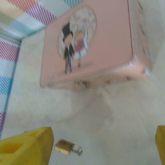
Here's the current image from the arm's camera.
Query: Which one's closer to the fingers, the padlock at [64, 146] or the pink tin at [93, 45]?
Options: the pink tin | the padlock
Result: the padlock
